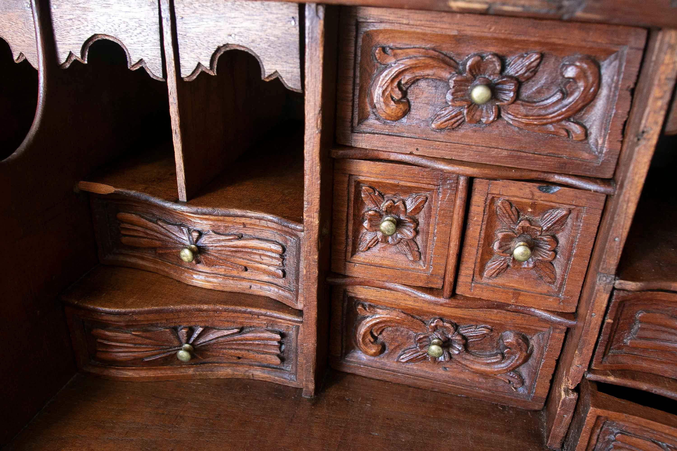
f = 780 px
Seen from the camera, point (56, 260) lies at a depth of 737 mm.
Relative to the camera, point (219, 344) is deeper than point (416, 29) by 150 mm.
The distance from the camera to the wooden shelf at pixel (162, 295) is 746 mm.
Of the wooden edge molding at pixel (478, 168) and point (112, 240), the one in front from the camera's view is the wooden edge molding at pixel (478, 168).
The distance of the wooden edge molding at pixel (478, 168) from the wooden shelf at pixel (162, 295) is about 324 mm.
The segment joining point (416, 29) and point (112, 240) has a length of 378 mm.
